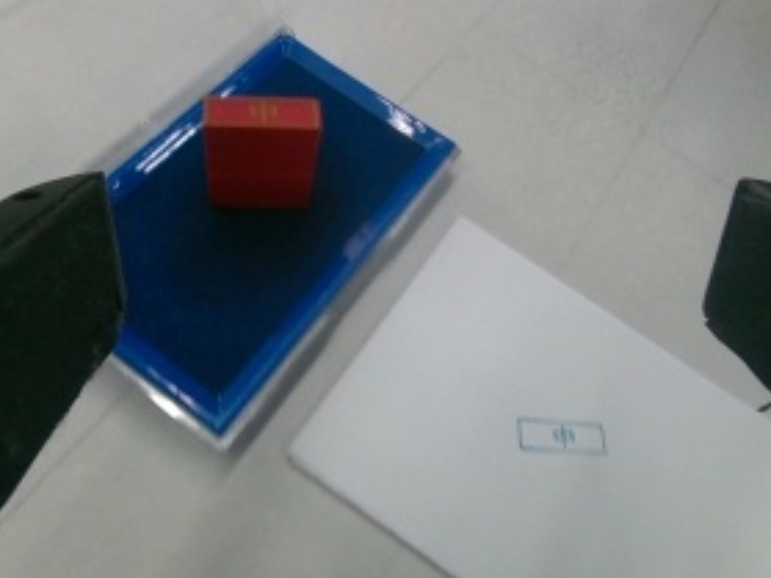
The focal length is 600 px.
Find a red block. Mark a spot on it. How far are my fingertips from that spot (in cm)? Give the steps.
Where the fingertips would meet: at (399, 225), depth ≈ 10.8 cm
Red block: at (261, 131), depth ≈ 16.6 cm
Ahead = object depth − fingertip depth = 16.6 − 10.8 = 5.8 cm
Right of the fingertips ≈ -3.6 cm
Down from the fingertips ≈ -2.9 cm
Straight-line distance = √(ahead² + right² + down²) = √(5.8² + (-3.6)² + (-2.9)²) = 7.4 cm
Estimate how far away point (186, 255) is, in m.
0.187
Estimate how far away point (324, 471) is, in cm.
17.6
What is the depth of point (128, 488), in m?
0.166
